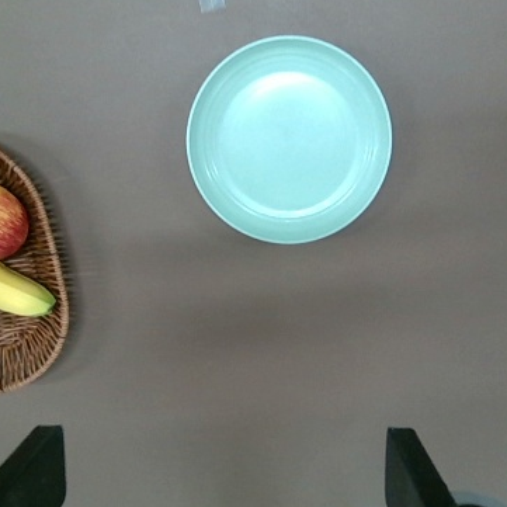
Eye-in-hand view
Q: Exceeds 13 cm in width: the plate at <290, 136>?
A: Yes
